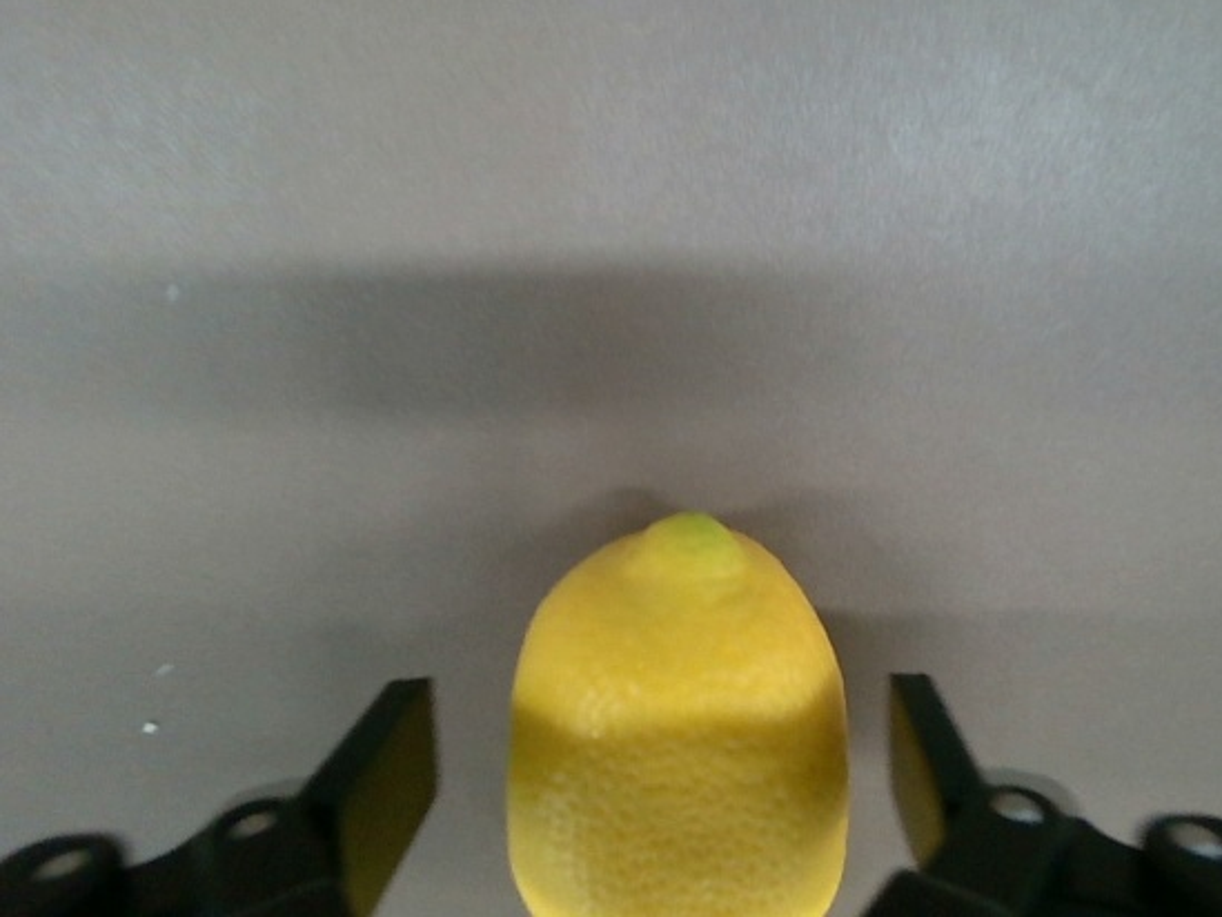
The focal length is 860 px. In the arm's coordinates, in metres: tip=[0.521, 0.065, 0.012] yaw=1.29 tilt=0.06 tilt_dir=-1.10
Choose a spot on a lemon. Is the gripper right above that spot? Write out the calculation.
Lemon: pixel (680, 695)
Spot straight below the gripper: (661, 699)
Error right in the image ≈ 0.005 m
Error up in the image ≈ 0.017 m
Image right, in the arm's axes = (cos(yaw), sin(yaw)) = (cos(1.29), sin(1.29)) = (0.277, 0.961)
Image up, in the arm's axes = (-sin(yaw), cos(yaw)) = (-0.961, 0.277)
Move = error right × image right + error up × image up = 0.005 × (0.277, 0.961) + 0.017 × (-0.961, 0.277) = (-0.015, 0.010) m
Target = tip + move = (0.521, 0.065) + (-0.015, 0.010) = (0.506, 0.075) m
Length of the move = √((-0.015)² + 0.010²) = 0.018 m
Lined up (within 0.02 m)? 0.018 < 0.02, so yes
